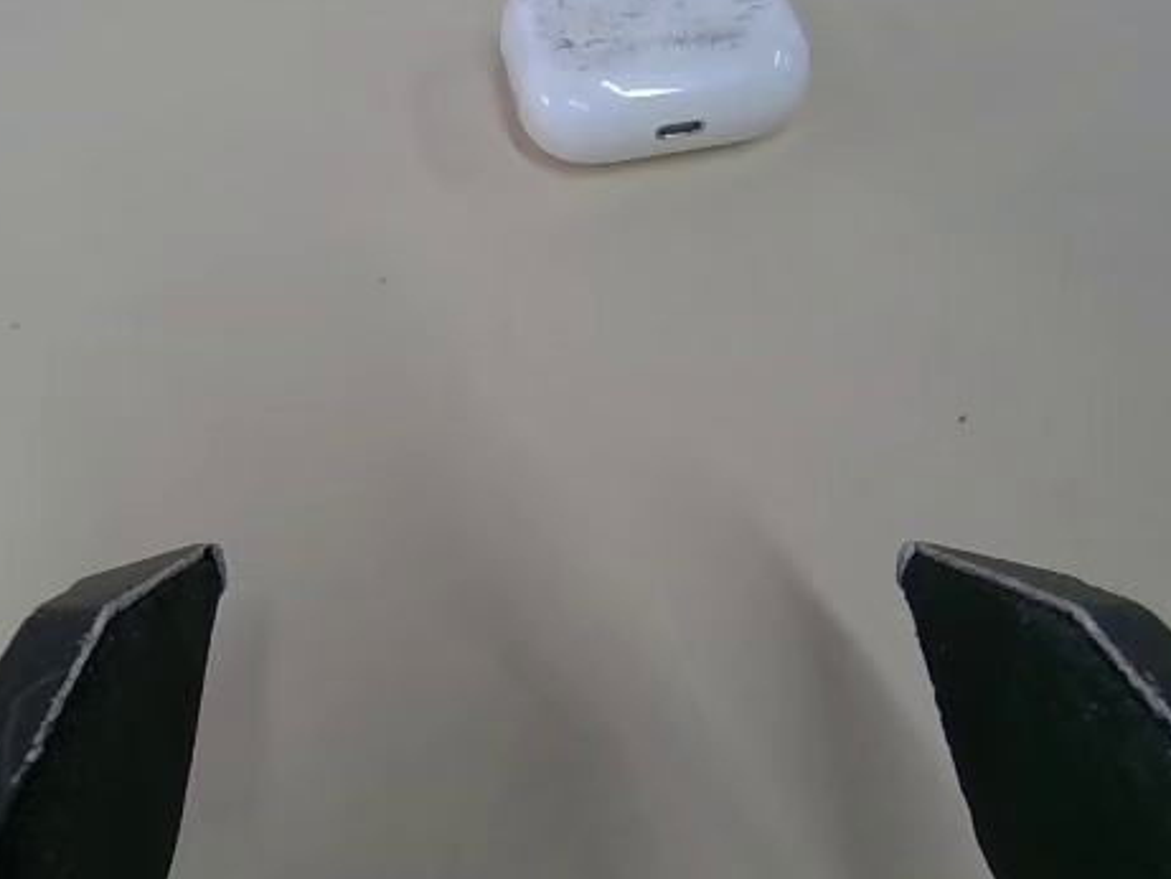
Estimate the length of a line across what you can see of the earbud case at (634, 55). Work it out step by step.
Real size: about 4.7 cm
Endpoints: (510, 76), (801, 27)
Size in the image = sqrt((801 - 510)^2 + (76 - 27)^2) = 295 px
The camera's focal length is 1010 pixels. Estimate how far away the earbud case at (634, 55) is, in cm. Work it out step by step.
Distance = focal length * real size / size in the image = 1010 * 4.7 / 295 = 16.1 cm
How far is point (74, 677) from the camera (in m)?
0.068
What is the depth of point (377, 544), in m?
0.129
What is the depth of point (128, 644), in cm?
7.7
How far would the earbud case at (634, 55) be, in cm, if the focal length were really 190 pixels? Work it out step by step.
Distance = focal length * real size / size in the image = 190 * 4.7 / 295 = 3.0 cm
